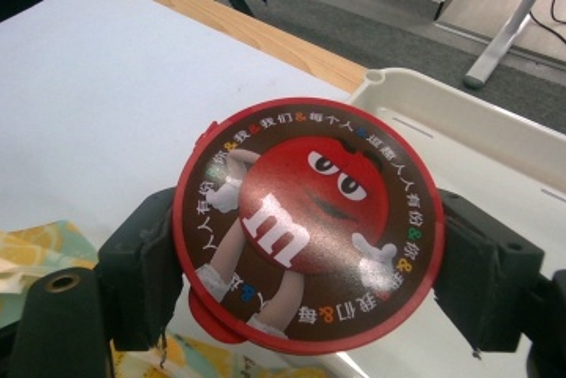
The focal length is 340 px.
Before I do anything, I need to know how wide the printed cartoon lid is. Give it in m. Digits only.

0.063

